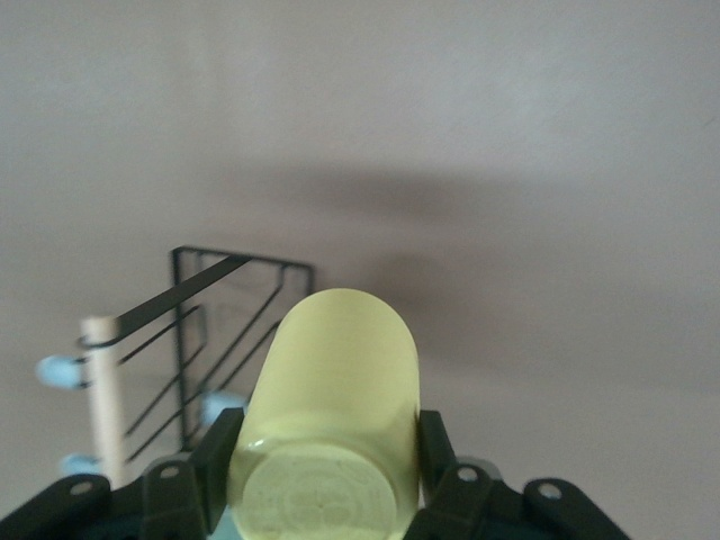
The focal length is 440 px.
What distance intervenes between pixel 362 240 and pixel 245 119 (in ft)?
0.448

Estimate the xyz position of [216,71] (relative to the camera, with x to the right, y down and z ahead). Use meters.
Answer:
(-0.117, -0.161, 0.347)

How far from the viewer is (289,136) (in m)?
0.350

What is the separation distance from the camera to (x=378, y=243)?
36.0 cm

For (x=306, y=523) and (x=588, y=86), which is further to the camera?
(x=588, y=86)

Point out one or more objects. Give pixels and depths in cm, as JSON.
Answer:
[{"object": "cup holder", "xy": [225, 326], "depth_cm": 41.2}, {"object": "yellow cup", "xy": [338, 384], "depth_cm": 13.3}]

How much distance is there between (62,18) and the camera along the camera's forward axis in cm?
36.1

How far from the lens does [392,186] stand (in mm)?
344

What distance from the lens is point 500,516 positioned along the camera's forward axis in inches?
4.08

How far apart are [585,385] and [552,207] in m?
0.152

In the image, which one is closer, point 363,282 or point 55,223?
point 363,282

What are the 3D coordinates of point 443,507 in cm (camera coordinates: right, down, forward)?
(1.8, 5.4, 9.8)

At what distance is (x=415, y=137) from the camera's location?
331mm

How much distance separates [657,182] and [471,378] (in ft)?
0.676

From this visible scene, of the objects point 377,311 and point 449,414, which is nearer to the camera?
point 377,311

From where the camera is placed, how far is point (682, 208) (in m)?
0.308

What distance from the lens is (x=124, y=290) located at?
1.392 feet

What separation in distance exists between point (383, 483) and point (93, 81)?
0.410m
